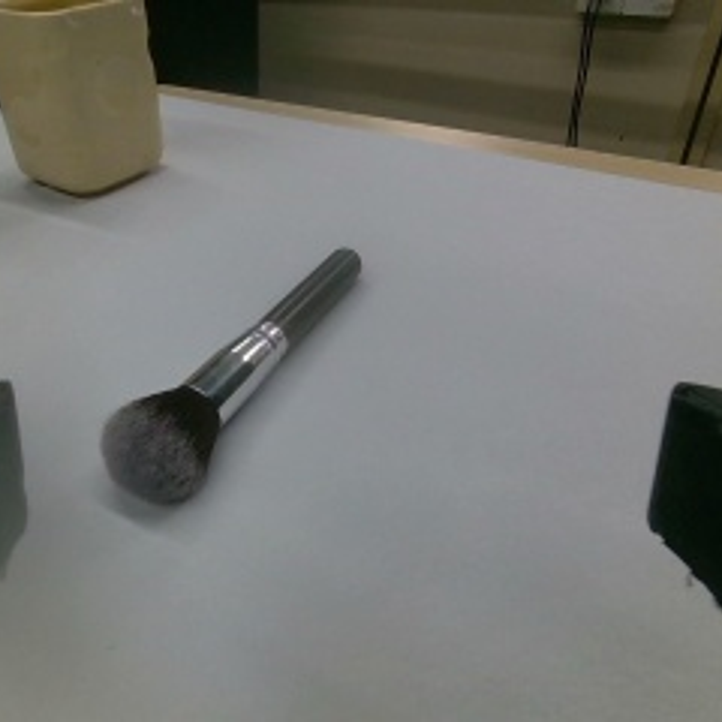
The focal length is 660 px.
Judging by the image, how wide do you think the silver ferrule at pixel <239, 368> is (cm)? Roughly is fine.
roughly 2 centimetres
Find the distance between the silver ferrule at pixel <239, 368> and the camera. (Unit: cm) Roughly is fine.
roughly 24 centimetres
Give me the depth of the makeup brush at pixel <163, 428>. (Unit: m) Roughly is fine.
roughly 0.20 metres
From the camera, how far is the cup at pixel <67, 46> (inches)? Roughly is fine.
roughly 14 inches
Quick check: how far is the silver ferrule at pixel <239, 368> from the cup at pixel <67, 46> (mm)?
roughly 244 millimetres
